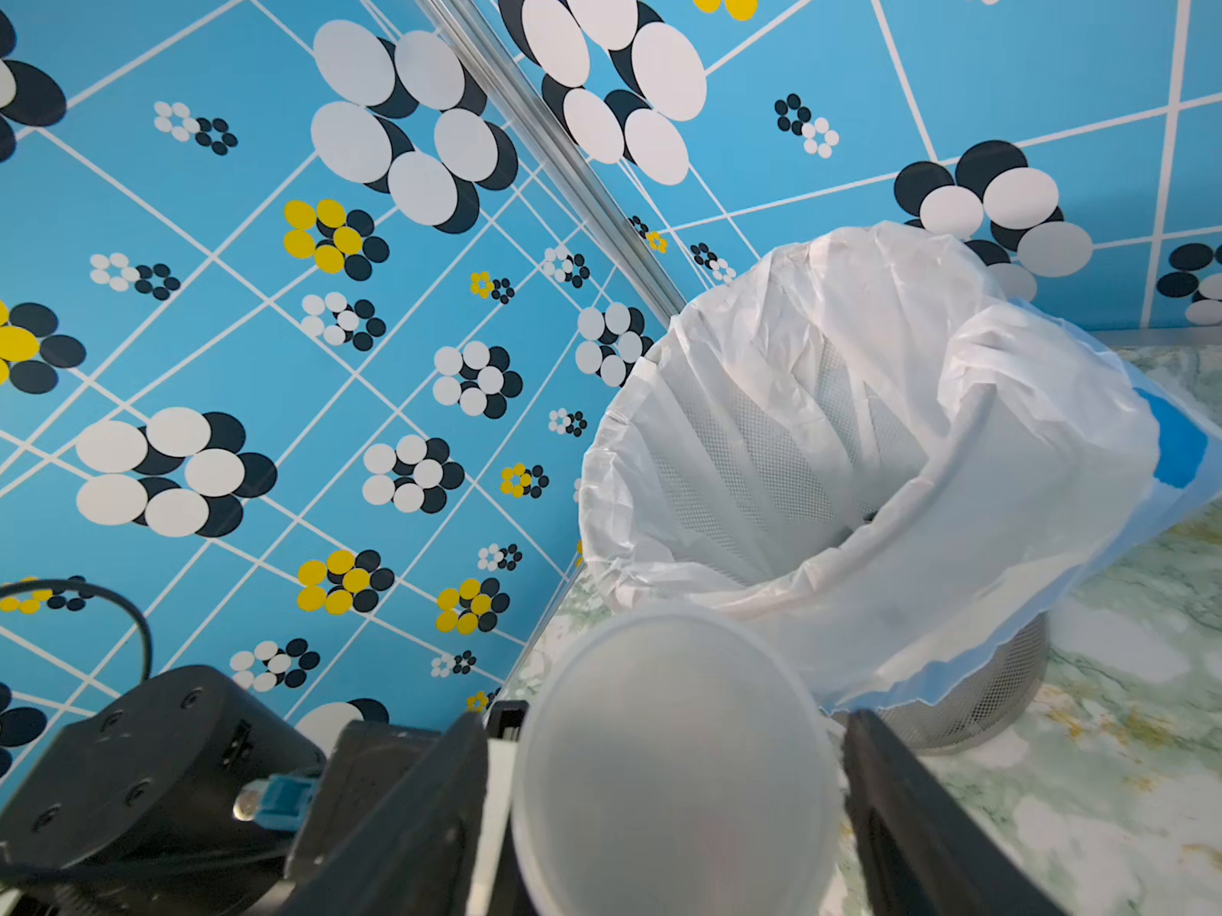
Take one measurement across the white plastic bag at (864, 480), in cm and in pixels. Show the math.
True size ≈ 25.3 cm
Edges: (665, 336), (1042, 609)
Size in pixels = √((1042 − 665)² + (609 − 336)²) = 465 px
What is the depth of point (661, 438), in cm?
35.9
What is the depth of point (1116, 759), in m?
0.30
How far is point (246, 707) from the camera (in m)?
0.17
